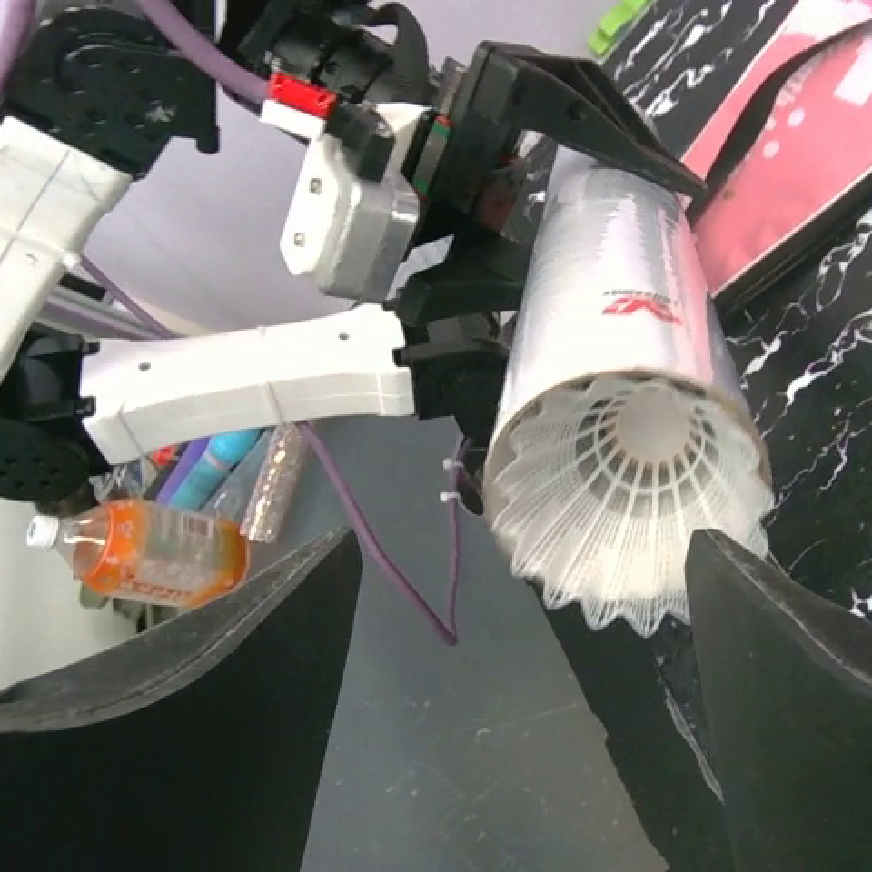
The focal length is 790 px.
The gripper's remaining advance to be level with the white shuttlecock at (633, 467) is 1.7 in.
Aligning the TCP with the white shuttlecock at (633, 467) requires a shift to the right.
